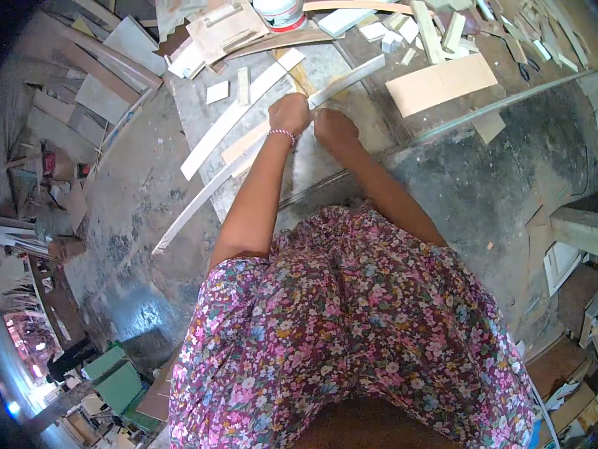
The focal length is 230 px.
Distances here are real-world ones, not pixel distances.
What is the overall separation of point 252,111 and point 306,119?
18.2 cm

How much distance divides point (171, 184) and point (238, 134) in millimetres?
1442

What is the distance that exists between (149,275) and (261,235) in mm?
2344

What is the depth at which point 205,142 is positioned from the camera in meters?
0.513

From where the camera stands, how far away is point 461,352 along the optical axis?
127mm

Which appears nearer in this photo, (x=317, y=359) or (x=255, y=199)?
(x=317, y=359)

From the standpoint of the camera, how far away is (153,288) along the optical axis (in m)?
2.014

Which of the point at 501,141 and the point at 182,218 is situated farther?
the point at 501,141

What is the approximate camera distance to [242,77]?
457 millimetres

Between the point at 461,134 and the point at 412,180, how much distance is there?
1.642 ft

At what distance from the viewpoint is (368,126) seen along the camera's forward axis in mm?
422

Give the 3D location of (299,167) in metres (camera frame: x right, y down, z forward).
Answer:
(0.000, -0.120, 0.472)

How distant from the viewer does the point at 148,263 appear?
1.929m

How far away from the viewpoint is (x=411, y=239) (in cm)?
24.8

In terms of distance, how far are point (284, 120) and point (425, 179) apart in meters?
1.120

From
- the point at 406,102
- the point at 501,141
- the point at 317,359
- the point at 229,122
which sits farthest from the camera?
the point at 501,141

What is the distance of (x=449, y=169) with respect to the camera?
112.9 centimetres

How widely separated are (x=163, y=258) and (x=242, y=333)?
6.667 ft

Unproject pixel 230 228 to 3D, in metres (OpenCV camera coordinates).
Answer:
(-0.081, 0.004, 0.262)

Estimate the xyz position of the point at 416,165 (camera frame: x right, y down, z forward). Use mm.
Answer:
(676, -342, 1173)

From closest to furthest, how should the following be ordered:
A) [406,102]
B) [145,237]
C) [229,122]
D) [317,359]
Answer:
[317,359] < [406,102] < [229,122] < [145,237]

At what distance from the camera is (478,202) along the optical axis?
112.0cm

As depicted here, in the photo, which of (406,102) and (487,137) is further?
(487,137)
